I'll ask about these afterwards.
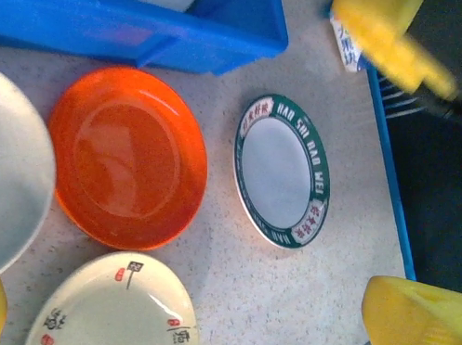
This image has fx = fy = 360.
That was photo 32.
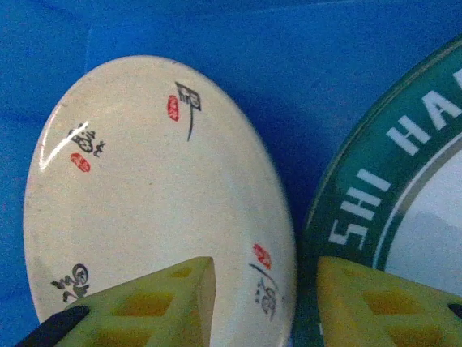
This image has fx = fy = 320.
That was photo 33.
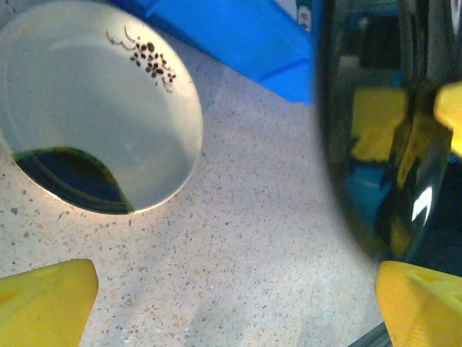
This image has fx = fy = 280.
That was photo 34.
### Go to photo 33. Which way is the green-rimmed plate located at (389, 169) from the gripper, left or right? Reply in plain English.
For alignment with the green-rimmed plate located at (389, 169), the direction of travel is right.

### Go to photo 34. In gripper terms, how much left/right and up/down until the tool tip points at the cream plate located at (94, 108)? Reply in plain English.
Centering the claw on the cream plate located at (94, 108) means moving it 0.104 metres to the left and 0.022 metres up.

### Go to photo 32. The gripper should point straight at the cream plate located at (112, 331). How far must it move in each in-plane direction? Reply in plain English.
Aiming the tool tip at the cream plate located at (112, 331) without moving forward requires 0.053 metres to the left and 0.168 metres down.

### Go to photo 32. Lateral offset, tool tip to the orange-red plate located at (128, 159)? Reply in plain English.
Measured sideways from the fingers, the position of the orange-red plate located at (128, 159) is 0.047 metres to the left.

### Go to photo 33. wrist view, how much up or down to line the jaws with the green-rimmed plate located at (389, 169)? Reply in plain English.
In the tool frame, the up-or-down offset from the tool line to the green-rimmed plate located at (389, 169) is 0.027 metres up.

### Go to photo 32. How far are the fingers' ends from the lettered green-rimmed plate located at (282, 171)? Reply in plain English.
The distance separating the lettered green-rimmed plate located at (282, 171) from the fingertips is 0.365 metres.

